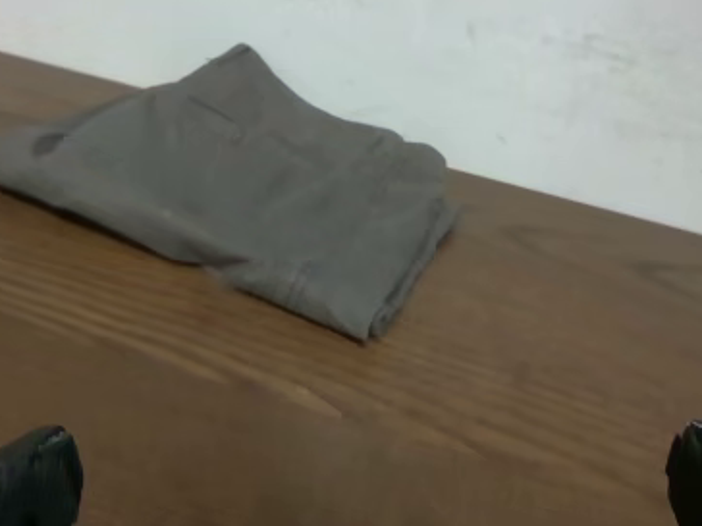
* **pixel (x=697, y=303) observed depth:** 48.1 cm
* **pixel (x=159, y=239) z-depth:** 39.5 cm
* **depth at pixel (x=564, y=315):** 43.6 cm
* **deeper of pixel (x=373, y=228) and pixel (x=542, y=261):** pixel (x=542, y=261)
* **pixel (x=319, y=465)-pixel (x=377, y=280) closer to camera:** pixel (x=319, y=465)
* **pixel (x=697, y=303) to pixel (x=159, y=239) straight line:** 40.3 cm
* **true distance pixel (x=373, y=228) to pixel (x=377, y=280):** 5.3 cm
